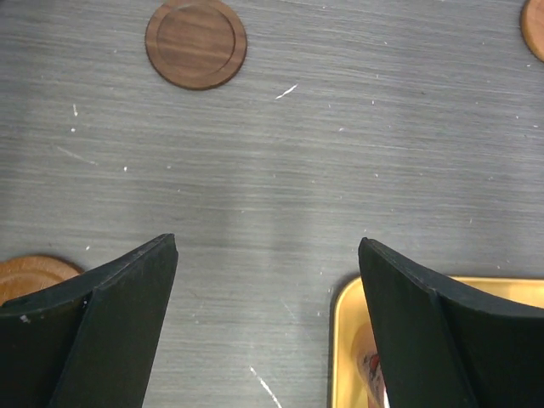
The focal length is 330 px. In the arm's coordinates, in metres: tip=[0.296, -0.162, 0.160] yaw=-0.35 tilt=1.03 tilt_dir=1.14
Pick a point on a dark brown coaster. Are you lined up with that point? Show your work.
Dark brown coaster: pixel (25, 275)
Spot straight below the gripper: (246, 247)
Offset right in the picture ≈ -0.175 m
Offset up in the picture ≈ -0.026 m
Picture right, in the arm's axes = (cos(yaw), sin(yaw)) = (cos(-0.35), sin(-0.35)) = (0.939, -0.343)
Picture up, in the arm's axes = (-sin(yaw), cos(yaw)) = (0.343, 0.939)
Move = offset right · picture right + offset up · picture up = -0.175 · (0.939, -0.343) + (-0.026) · (0.343, 0.939) = (-0.173, 0.036) m
Target = tip + move = (0.296, -0.162) + (-0.173, 0.036) = (0.123, -0.126) m
Distance to move = √((-0.173)² + 0.036²) = 0.177 m
Lined up (within 0.02 m)? 0.177 ≥ 0.02, so no
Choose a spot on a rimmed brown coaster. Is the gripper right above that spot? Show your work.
Rimmed brown coaster: pixel (195, 37)
Spot straight below the gripper: (246, 247)
Offset right in the picture ≈ -0.051 m
Offset up in the picture ≈ 0.186 m
Picture right, in the arm's axes = (cos(yaw), sin(yaw)) = (cos(-0.35), sin(-0.35)) = (0.939, -0.343)
Picture up, in the arm's axes = (-sin(yaw), cos(yaw)) = (0.343, 0.939)
Move = offset right · picture right + offset up · picture up = -0.051 · (0.939, -0.343) + 0.186 · (0.343, 0.939) = (0.016, 0.192) m
Target = tip + move = (0.296, -0.162) + (0.016, 0.192) = (0.312, 0.030) m
Distance to move = √(0.016² + 0.192²) = 0.193 m
Lined up (within 0.02 m)? 0.193 ≥ 0.02, so no
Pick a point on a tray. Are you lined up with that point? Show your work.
Tray: pixel (350, 312)
Spot straight below the gripper: (246, 247)
Offset right in the picture ≈ 0.093 m
Offset up in the picture ≈ -0.056 m
Picture right, in the arm's axes = (cos(yaw), sin(yaw)) = (cos(-0.35), sin(-0.35)) = (0.939, -0.343)
Picture up, in the arm's axes = (-sin(yaw), cos(yaw)) = (0.343, 0.939)
Move = offset right · picture right + offset up · picture up = 0.093 · (0.939, -0.343) + (-0.056) · (0.343, 0.939) = (0.068, -0.084) m
Target = tip + move = (0.296, -0.162) + (0.068, -0.084) = (0.364, -0.246) m
Distance to move = √(0.068² + (-0.084)²) = 0.108 m
Lined up (within 0.02 m)? 0.108 ≥ 0.02, so no
